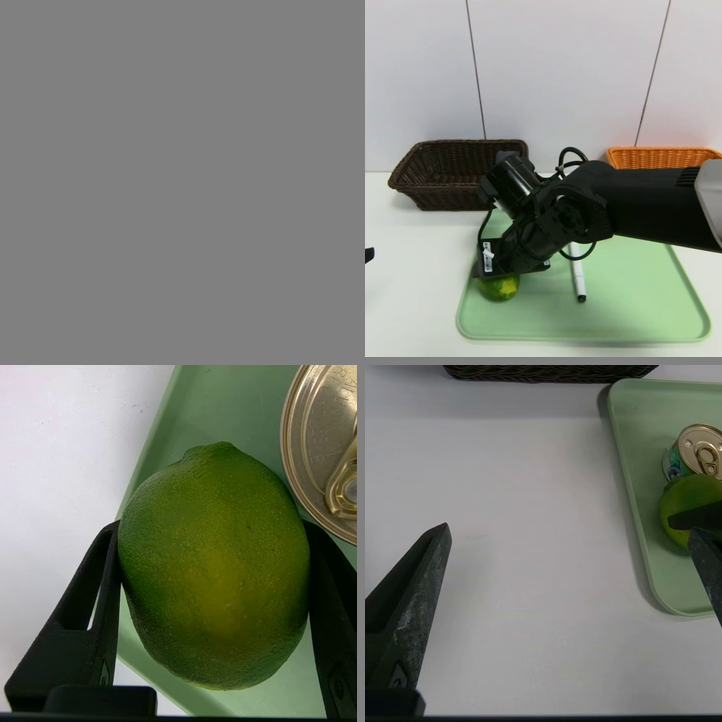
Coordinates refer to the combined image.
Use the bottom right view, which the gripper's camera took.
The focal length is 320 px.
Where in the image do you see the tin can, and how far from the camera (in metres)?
(705,454), 0.315 metres

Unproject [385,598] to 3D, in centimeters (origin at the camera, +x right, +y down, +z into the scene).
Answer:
(-4.2, 1.5, 8.3)

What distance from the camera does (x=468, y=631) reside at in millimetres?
253

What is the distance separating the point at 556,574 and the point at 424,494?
0.138m

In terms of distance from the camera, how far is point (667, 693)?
265 millimetres

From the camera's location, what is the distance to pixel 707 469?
30.9cm

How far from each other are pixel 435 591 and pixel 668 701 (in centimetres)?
24.0

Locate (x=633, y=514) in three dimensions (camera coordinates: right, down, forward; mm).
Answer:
(87, -28, 308)

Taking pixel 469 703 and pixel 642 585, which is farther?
pixel 642 585

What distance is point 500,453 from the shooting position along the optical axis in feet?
1.033

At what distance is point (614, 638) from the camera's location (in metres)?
0.272

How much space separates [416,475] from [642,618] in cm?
24.1

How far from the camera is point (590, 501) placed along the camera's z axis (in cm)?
31.5

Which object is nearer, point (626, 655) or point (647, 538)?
point (626, 655)

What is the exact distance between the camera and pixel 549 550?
28.9cm

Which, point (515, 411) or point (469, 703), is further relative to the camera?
point (515, 411)

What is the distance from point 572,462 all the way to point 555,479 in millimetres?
29

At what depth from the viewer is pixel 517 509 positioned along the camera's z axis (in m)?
0.297
